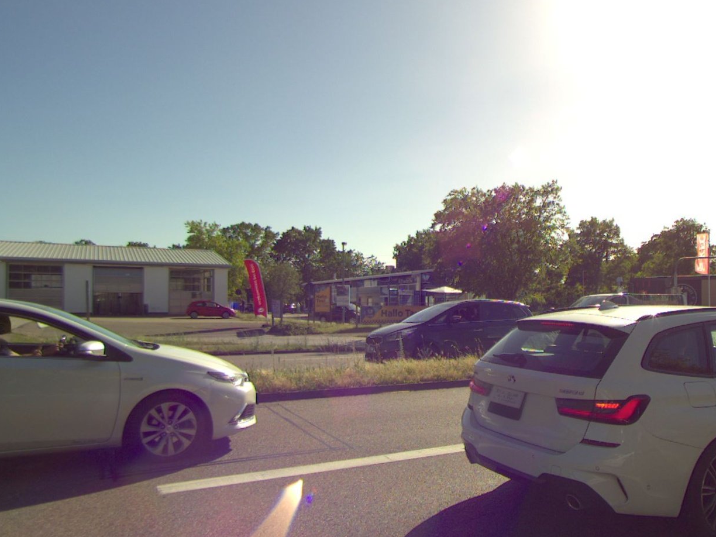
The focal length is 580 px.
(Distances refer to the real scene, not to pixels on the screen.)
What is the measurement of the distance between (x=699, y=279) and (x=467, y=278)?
5446cm

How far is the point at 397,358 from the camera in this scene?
1041 centimetres

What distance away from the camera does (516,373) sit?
363cm

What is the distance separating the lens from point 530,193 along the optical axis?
31272 mm

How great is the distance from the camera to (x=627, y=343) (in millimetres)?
3365

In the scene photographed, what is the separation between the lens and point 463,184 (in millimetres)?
31127

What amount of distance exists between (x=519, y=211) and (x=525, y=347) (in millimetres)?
28524

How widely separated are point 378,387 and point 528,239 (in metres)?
25.4

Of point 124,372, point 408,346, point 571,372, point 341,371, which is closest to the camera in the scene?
point 571,372

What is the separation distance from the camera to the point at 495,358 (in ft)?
12.7

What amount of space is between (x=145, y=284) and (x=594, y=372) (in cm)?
5517

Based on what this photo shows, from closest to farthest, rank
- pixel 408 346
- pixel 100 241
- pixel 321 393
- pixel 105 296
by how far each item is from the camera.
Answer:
pixel 321 393 < pixel 408 346 < pixel 105 296 < pixel 100 241

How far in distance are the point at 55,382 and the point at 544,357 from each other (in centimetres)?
398

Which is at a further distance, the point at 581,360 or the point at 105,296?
the point at 105,296

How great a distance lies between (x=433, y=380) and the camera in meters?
9.77

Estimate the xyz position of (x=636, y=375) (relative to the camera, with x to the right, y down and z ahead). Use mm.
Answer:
(1676, 618, 3267)

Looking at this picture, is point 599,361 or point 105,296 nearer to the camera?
point 599,361

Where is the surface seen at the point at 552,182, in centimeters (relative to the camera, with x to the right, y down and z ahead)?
(1129, -482, 3246)

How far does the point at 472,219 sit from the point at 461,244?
1.90 m

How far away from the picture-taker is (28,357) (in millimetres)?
5106

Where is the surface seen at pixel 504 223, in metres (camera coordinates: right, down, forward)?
(7.85, -2.32, 30.11)

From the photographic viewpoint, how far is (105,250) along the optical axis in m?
56.6

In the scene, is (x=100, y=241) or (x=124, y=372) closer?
(x=124, y=372)
